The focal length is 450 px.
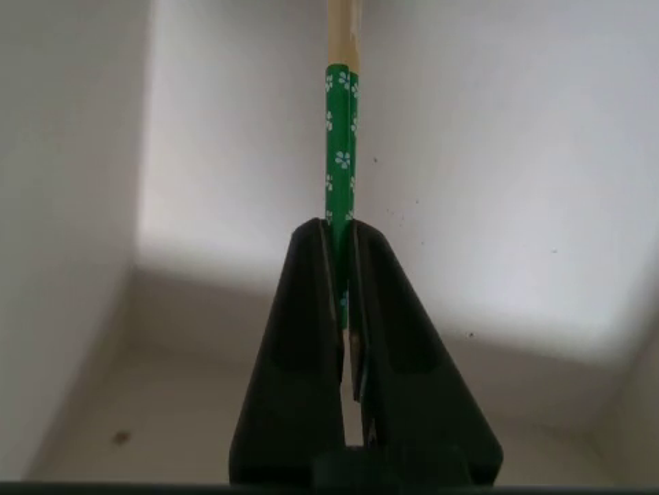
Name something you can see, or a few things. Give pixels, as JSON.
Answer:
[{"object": "wooden chopstick", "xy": [339, 151]}]

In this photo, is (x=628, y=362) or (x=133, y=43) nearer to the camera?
(x=133, y=43)

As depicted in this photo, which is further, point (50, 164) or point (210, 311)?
point (210, 311)

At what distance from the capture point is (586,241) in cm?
25.9

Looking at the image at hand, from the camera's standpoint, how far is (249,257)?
10.48 inches

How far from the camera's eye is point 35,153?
0.16 meters

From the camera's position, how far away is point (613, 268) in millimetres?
265

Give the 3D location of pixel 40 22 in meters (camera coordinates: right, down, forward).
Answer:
(-0.096, -0.075, 0.144)

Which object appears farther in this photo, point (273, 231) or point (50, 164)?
point (273, 231)

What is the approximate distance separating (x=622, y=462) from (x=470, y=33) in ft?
0.89

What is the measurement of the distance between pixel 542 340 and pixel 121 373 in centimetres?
25.7

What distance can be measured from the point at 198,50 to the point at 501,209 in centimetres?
18.3

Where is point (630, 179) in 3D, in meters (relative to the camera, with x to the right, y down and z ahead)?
(0.159, -0.036, 0.247)

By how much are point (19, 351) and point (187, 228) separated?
110mm

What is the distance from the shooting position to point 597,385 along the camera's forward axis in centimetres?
29.6

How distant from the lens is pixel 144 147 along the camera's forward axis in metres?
0.24

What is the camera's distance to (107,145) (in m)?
0.21

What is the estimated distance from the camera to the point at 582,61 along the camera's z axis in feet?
0.74
